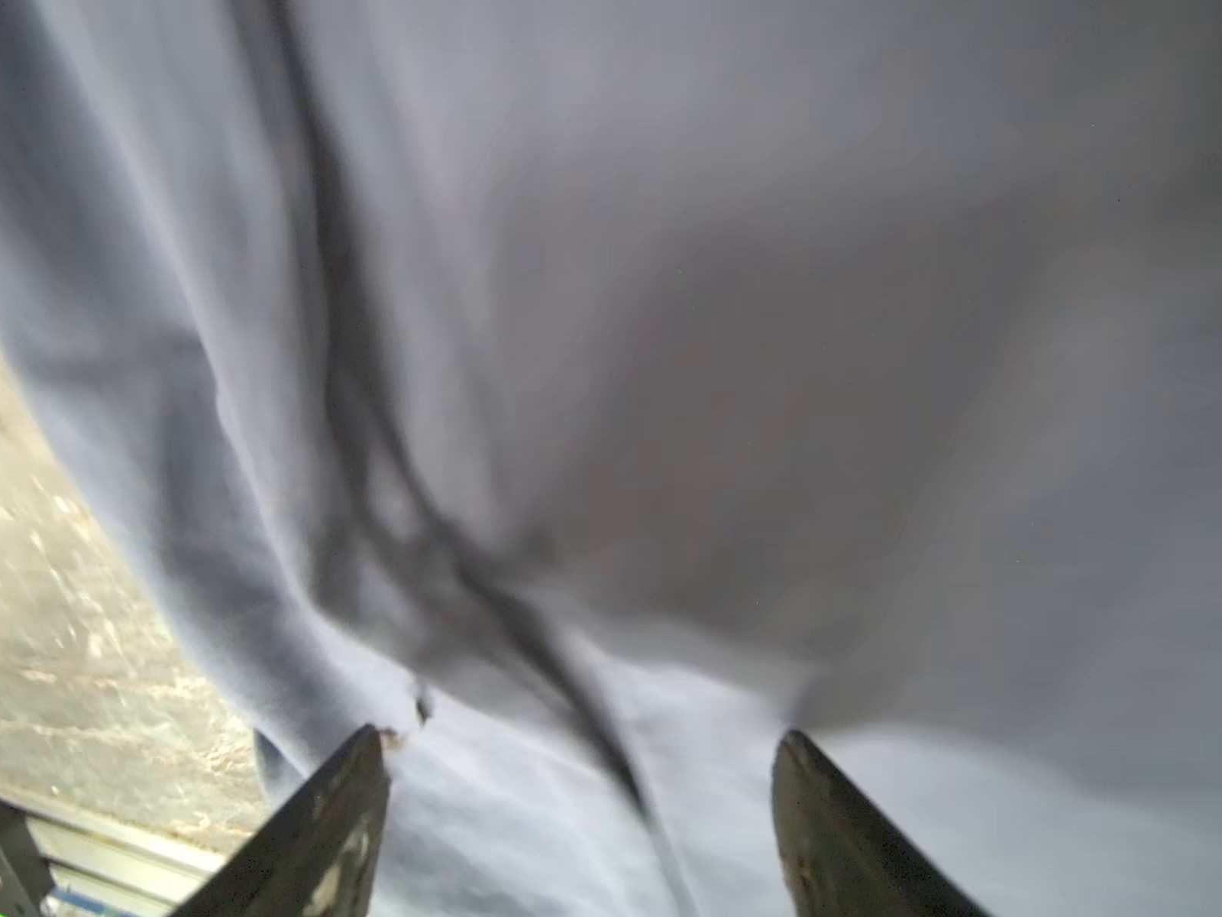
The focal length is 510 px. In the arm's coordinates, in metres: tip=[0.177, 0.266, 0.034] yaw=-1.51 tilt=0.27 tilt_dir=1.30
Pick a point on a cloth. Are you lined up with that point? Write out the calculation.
Cloth: pixel (641, 380)
Spot straight below the gripper: (611, 652)
Offset right in the image ≈ 0.005 m
Offset up in the image ≈ 0.060 m
Image right, in the arm's axes = (cos(yaw), sin(yaw)) = (cos(-1.51), sin(-1.51)) = (0.061, -0.998)
Image up, in the arm's axes = (-sin(yaw), cos(yaw)) = (0.998, 0.061)
Move = offset right · image right + offset up · image up = 0.005 · (0.061, -0.998) + 0.060 · (0.998, 0.061) = (0.060, -0.001) m
Goal = tip + move = (0.177, 0.266) + (0.060, -0.001) = (0.237, 0.265) m
Length of the move = √(0.060² + (-0.001)²) = 0.060 m
Lined up (within 0.02 m)? 0.060 ≥ 0.02, so no
